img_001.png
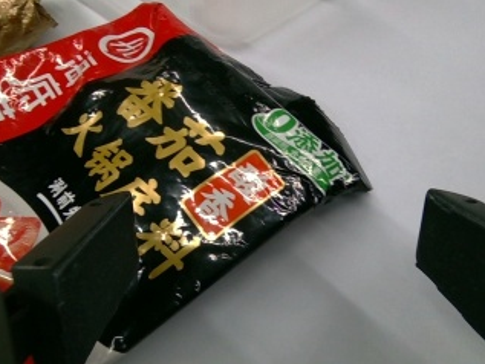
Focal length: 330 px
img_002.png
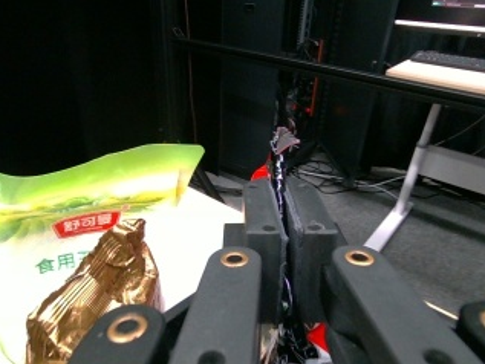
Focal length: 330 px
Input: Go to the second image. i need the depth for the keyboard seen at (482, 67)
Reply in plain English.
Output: From the lens, the keyboard seen at (482, 67) is about 42.6 inches away.
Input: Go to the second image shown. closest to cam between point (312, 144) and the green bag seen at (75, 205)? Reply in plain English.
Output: Comparing how far point (312, 144) and the green bag seen at (75, 205) are from the camera, the nearer is the green bag seen at (75, 205).
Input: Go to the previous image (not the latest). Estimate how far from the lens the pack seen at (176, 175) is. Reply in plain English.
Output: The z-distance from the camera to the pack seen at (176, 175) is 4.4 inches.
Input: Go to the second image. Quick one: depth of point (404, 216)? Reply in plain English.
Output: The distance from the camera to point (404, 216) is 62.6 inches.
